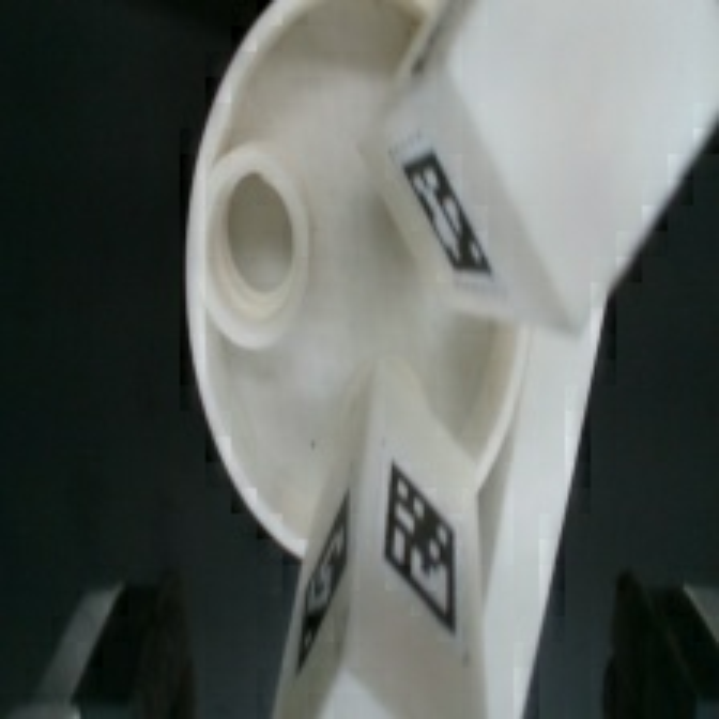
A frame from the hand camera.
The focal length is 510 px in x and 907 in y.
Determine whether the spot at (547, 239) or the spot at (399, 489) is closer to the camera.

Comparing the spot at (547, 239) and the spot at (399, 489), the smaller distance from the camera belongs to the spot at (547, 239).

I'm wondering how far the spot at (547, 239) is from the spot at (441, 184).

In the real scene, the spot at (441, 184) and the spot at (547, 239) are separated by 27 millimeters, point to point.

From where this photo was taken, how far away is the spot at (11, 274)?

The distance between the camera and the spot at (11, 274) comes out to 166 millimeters.

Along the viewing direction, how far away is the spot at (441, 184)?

Measured from the camera, the spot at (441, 184) is 105 millimeters away.

